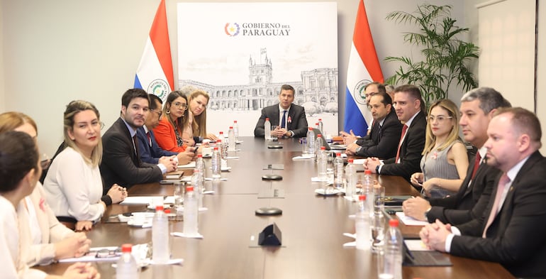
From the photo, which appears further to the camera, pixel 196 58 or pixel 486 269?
pixel 196 58

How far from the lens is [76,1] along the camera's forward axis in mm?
9570

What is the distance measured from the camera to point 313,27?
9414 mm

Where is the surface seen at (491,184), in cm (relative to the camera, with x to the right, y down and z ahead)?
(111, 23, 329)

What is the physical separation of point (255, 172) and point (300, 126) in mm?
3663

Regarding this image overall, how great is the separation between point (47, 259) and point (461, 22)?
27.1ft

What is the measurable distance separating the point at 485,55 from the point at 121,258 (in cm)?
740

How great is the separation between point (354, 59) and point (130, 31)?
3342 mm

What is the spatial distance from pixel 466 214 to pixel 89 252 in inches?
75.4

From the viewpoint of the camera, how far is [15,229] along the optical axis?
2.44 metres

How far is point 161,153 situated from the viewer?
268 inches

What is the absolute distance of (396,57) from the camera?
976cm

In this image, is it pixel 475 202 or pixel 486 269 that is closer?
pixel 486 269

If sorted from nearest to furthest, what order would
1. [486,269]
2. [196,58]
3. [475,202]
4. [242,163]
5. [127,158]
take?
[486,269], [475,202], [127,158], [242,163], [196,58]

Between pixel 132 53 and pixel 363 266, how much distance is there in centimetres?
766

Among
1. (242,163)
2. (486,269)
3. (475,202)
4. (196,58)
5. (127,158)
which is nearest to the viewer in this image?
(486,269)

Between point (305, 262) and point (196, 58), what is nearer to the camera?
point (305, 262)

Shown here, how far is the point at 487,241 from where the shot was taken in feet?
8.91

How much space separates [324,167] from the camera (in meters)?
4.85

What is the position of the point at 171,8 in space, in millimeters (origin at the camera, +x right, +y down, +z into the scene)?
(-1491, -1925, 9555)

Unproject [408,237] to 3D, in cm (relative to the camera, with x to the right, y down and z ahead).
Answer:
(65, 47, 312)

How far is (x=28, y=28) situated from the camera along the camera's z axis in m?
9.54

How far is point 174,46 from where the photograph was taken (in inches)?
378
